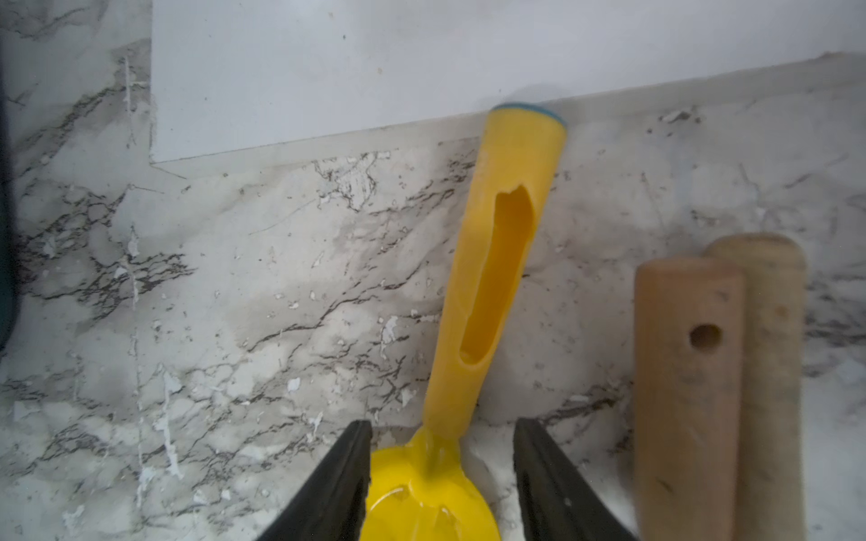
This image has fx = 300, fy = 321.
Q: The gripper needs to line up with the yellow scoop; what side-to-side move does that take? I need it in millimetres. Roughly is fine.
A: Left: 4 mm
Q: To grab the pale wooden handle near (687, 290), do I steer left or right?
A: Right
Q: Homework: given the wrist camera view, must the robot's hand move up or down to point directly at the pale wooden handle near (687, 290)?
A: Up
